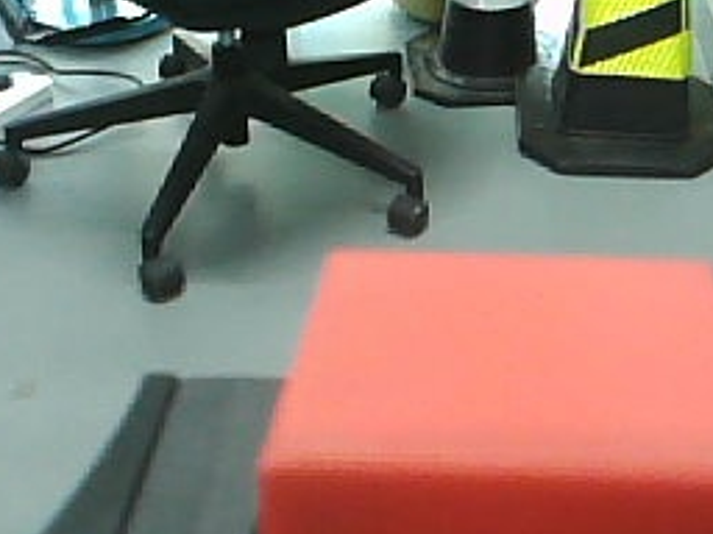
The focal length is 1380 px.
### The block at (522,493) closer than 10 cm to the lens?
Yes

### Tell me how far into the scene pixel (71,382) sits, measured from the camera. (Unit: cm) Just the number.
173.5

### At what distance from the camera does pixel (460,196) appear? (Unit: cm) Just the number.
206.6

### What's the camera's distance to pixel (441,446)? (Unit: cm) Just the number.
8.2

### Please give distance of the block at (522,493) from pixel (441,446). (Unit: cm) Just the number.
0.5

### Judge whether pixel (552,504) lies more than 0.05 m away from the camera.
Yes

